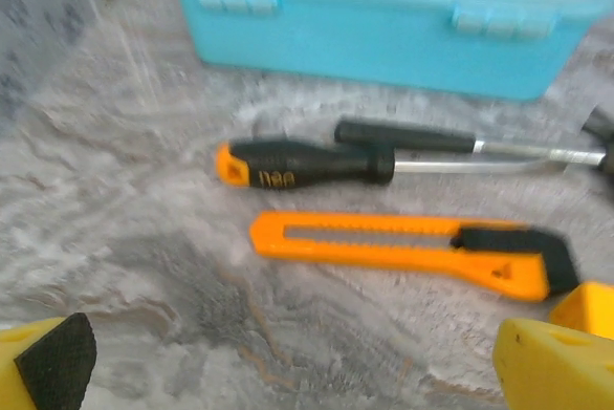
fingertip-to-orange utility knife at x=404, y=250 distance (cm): 11.8
